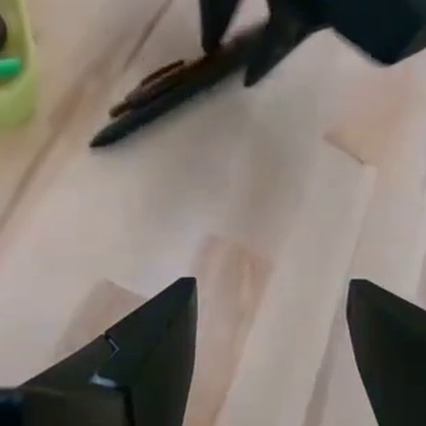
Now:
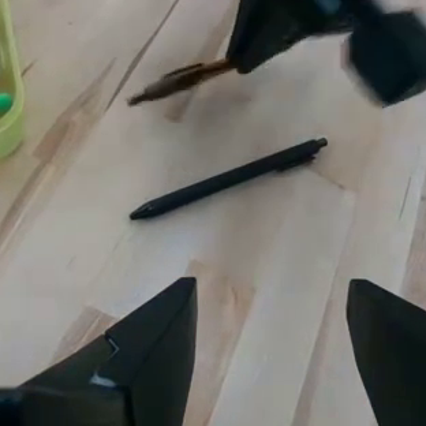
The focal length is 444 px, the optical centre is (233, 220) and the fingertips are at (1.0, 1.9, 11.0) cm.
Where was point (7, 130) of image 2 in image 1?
[17, 97]
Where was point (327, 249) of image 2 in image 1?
[346, 224]
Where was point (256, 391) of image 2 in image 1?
[271, 371]
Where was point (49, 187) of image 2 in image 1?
[62, 157]
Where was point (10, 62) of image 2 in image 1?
[20, 26]
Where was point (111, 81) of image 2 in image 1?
[125, 48]
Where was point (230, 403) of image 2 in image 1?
[245, 383]
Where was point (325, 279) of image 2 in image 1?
[345, 255]
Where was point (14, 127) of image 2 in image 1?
[24, 94]
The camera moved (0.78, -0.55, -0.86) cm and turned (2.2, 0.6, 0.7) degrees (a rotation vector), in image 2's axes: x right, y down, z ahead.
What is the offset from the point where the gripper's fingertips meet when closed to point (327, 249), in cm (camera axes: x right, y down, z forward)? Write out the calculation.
Same point in image 1: (346, 224)
Lens distortion: small, but there's too little parallax to triangulate reliably
Depth ~ 28.7 cm
Right of the camera = (x - centre x) * depth / focal length = (327 - 233) * 28.7 / 444 = 6.1 cm
Down from the camera = (y - centre y) * depth / focal length = (249 - 220) * 28.7 / 444 = 1.9 cm
Offset = (right, down, depth) - fingertips = (6.1, 1.9, 28.7) - (1.0, 1.9, 11.0) = (5.1, 0.0, 17.7) cm
Between the fingers? no
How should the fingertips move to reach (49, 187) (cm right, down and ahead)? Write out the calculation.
Same point in image 1: (62, 157)
Lens distortion: small
Corrected for the turn = (62, 157) rotated by (-2.2, -0.6, -0.7) degrees = (57, 176)
Disparity in y = 176 - 187 = -11 px
Pixels from centre = 176 - 220 = -44 px
Depth = (focal length * move down - pixels from centre * move ahead) / disparity = (444 * (-0.55) - (-44) * (-0.86)) / (-11) = (-244.2 - 37.84) / (-11) = -282.04 / (-11) = 25.6 cm
Right of the camera = (x - centre x) * depth / focal length = (49 - 233) * 25.6 / 444 = -10.6 cm
Down from the camera = (y - centre y) * depth / focal length = (187 - 220) * 25.6 / 444 = -1.9 cm
Offset = (right, down, depth) - fingertips = (-10.6, -1.9, 25.6) - (1.0, 1.9, 11.0) = (-11.6, -3.8, 14.6) cm
Between the fingers? no
